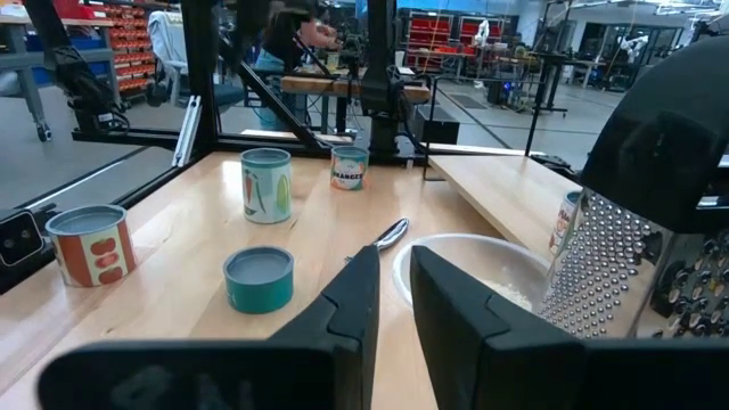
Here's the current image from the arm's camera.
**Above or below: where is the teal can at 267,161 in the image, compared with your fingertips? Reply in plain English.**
In the image, the teal can at 267,161 is above the fingertips.

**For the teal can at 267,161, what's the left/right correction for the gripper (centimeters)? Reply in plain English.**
The lateral offset of the teal can at 267,161 from the gripper fingertips is 14.2 centimeters left.

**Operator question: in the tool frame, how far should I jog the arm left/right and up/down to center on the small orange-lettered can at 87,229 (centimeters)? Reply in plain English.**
Aligning the claw with the small orange-lettered can at 87,229 in the tool frame takes 27.8 centimeters left and 9.2 centimeters down.

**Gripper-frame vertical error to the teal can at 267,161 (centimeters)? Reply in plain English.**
The gripper's vertical error to the teal can at 267,161, expressed in its own frame, is 6.7 centimeters down.

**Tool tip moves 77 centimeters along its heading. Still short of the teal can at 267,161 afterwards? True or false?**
False.

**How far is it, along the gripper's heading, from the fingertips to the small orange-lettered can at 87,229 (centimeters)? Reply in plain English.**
The remaining forward travel before the fingers are even with the small orange-lettered can at 87,229 is 22.6 centimeters.

